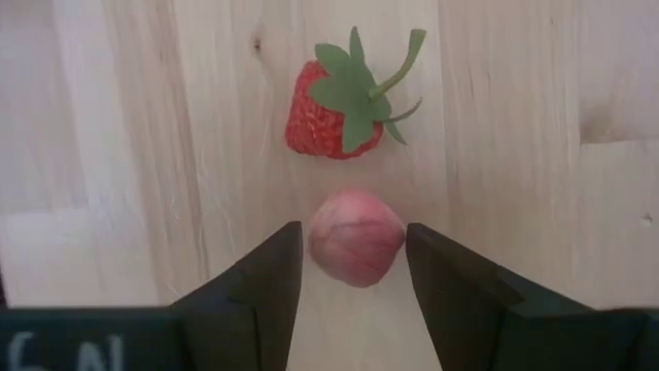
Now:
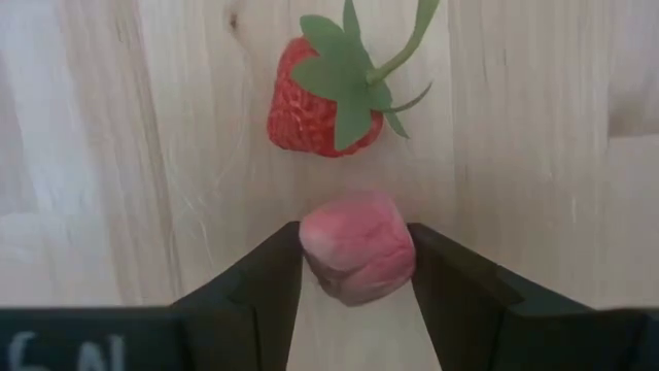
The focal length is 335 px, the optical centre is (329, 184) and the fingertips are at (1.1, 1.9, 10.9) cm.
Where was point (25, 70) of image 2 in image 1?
[82, 84]
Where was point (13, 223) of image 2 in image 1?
[67, 217]
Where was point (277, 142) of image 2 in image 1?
[294, 147]
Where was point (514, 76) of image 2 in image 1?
[497, 89]
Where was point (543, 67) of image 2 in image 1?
[522, 82]
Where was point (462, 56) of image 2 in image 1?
[452, 71]
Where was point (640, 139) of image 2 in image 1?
[610, 146]
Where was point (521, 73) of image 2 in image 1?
[503, 87]
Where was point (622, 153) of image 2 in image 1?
[595, 158]
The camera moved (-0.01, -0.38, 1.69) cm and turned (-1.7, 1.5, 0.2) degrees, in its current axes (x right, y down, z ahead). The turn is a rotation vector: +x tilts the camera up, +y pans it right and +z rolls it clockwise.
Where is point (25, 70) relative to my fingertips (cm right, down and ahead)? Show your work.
Match in image 1: (82, 84)
Lens distortion: small
With the camera's turn undone = (82, 84) rotated by (1.7, -1.5, -0.2) degrees = (65, 72)
Parallax in x = 65 − 25 = 40 px
Pixels from centre = 65 − 329 = -264 px
Depth = (focal length × move right − pixels from centre × move ahead) ÷ parallax = (335 × (-0.01) − (-264) × 1.69) ÷ 40 = (-3.35 − (-446.16)) ÷ 40 = 442.81 ÷ 40 = 11.1 cm
Right of the camera = (x − centre x) × depth ÷ focal length = (25 − 329) × 11.1 ÷ 335 = -10.1 cm
Down from the camera = (y − centre y) × depth ÷ focal length = (70 − 184) × 11.1 ÷ 335 = -3.8 cm
From the fingertips = (right, down, depth) − fingertips = (-10.1, -3.8, 11.1) − (1.1, 1.9, 10.9) = (-11.2, -5.7, 0.2) cm
Between the fingers? no
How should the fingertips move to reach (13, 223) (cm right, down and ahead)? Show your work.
Match in image 1: (67, 217)
Lens distortion: small
With the camera's turn undone = (67, 217) rotated by (1.7, -1.5, -0.2) degrees = (53, 209)
Parallax in x = 53 − 13 = 40 px
Pixels from centre = 53 − 329 = -276 px
Depth = (focal length × move right − pixels from centre × move ahead) ÷ parallax = (335 × (-0.01) − (-276) × 1.69) ÷ 40 = (-3.35 − (-466.44)) ÷ 40 = 463.09 ÷ 40 = 11.6 cm
Right of the camera ≈ -11.1 cm
Down from the camera ≈ 1.3 cm
From the fingertips = (right, down, depth) − fingertips = (-11.1, 1.3, 11.6) − (1.1, 1.9, 10.9) = (-12.2, -0.6, 0.7) cm
Between the fingers? no
